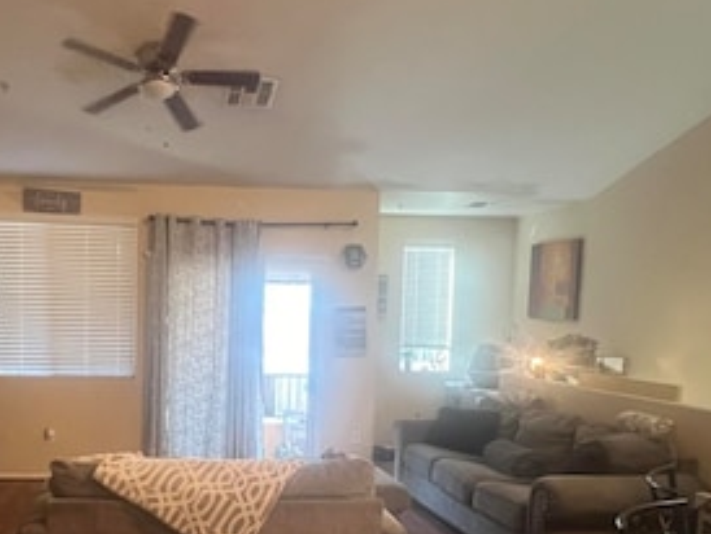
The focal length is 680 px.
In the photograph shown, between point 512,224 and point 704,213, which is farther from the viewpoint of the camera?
point 512,224

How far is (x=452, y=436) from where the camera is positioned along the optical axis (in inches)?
218

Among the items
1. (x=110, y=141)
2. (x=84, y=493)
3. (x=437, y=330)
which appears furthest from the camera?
(x=437, y=330)

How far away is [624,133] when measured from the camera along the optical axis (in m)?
5.88

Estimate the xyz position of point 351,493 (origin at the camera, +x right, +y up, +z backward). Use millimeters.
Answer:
(-31, -927, -2712)

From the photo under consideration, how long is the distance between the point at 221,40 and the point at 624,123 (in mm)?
3108

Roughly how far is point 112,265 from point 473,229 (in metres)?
4.03

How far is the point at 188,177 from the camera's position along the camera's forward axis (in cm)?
596

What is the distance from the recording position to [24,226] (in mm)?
5615

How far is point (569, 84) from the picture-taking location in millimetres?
5075

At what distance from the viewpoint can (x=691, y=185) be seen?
19.2ft

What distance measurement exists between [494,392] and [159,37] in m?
4.06

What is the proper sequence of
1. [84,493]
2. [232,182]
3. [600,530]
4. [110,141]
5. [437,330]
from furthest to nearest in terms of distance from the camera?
[437,330], [232,182], [110,141], [600,530], [84,493]

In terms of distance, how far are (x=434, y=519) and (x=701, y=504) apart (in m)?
1.69

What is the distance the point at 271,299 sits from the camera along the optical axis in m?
6.31

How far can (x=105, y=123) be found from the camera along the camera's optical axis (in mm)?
4956

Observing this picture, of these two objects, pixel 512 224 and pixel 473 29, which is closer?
pixel 473 29

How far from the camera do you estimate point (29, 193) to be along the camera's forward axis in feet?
18.4

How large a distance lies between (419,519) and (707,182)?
3208mm

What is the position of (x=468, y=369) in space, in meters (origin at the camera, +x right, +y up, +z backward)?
(1.12, -1.16, -7.69)

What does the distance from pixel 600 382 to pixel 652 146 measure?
1.91 m

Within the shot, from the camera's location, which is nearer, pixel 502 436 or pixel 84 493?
pixel 84 493

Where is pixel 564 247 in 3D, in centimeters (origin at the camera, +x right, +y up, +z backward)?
(189, 12, -729)
